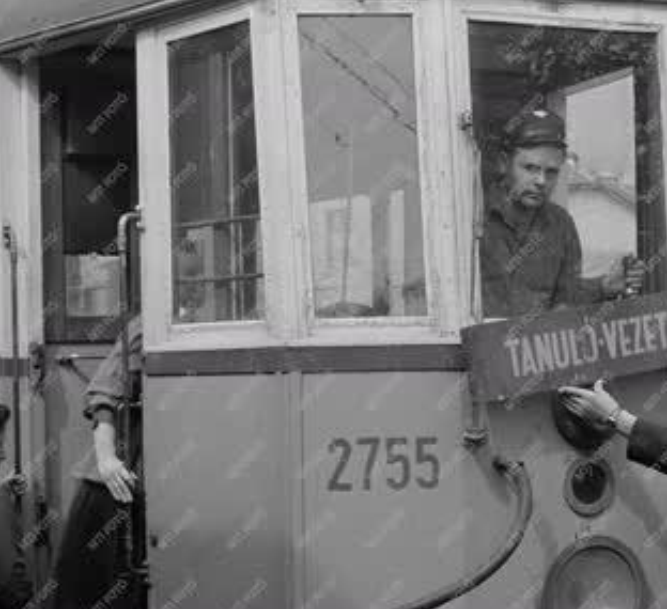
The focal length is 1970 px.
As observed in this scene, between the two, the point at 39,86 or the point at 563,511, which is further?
the point at 39,86

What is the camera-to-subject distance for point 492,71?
587cm

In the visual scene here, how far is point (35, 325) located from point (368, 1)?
1.80 meters

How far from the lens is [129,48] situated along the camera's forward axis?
651 cm

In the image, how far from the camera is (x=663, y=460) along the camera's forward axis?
5404mm

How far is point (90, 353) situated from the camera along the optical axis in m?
6.95

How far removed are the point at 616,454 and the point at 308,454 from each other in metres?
0.98

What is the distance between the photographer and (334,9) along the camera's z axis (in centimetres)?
575

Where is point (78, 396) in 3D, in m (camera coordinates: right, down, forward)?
(-0.90, 0.32, 6.91)

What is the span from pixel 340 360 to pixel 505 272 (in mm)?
596

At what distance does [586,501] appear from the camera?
5.84m

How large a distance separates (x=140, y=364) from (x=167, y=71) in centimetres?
92

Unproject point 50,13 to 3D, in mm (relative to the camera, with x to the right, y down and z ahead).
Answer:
(-920, -942, 6468)

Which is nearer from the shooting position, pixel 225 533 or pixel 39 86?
pixel 225 533

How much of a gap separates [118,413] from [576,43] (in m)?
1.84

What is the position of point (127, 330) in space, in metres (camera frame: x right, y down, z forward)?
(-0.66, 0.08, 6.27)

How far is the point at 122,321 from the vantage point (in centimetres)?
629

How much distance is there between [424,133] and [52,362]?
1795 millimetres

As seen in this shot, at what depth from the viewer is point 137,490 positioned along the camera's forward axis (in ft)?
20.1

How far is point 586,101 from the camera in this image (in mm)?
6006
